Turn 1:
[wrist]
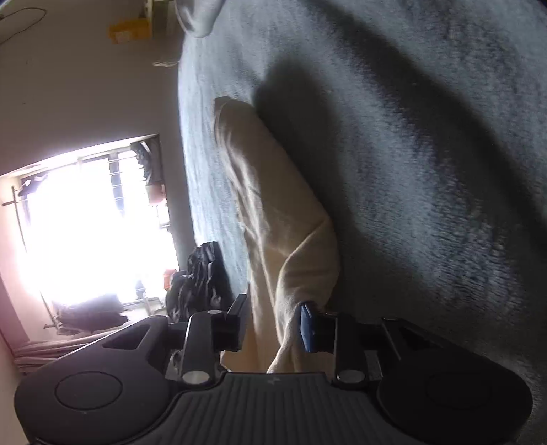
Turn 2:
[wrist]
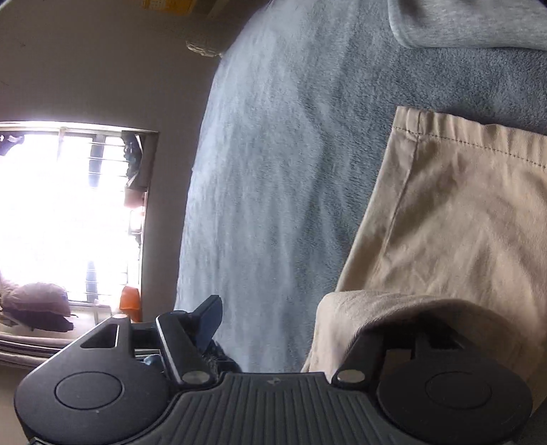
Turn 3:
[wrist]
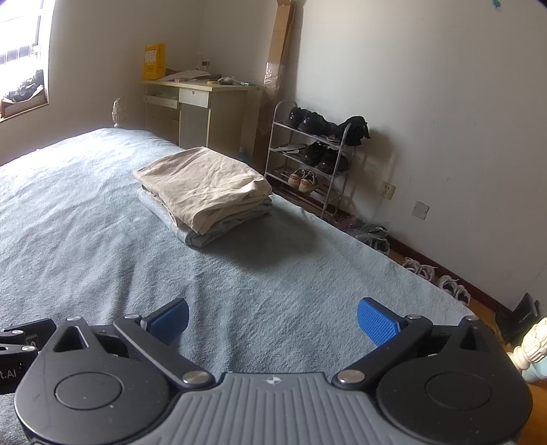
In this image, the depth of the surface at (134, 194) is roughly 0.60m.
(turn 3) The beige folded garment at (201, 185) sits 0.53m from the camera.
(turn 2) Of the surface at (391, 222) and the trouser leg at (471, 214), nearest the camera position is the trouser leg at (471, 214).
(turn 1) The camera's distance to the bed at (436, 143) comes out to 0.06m.
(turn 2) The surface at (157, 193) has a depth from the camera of 1.45m.
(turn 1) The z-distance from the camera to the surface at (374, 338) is 0.08m.
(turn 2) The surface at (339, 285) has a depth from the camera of 0.18m.
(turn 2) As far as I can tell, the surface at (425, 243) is 0.14m from the camera.
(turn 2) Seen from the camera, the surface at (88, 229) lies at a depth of 1.94m.
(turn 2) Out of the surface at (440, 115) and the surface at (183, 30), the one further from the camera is the surface at (183, 30).
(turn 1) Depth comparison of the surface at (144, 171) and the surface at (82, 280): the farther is the surface at (82, 280).
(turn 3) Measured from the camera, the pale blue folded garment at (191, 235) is 0.46m away.
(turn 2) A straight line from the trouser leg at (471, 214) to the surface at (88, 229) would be 2.53m long.
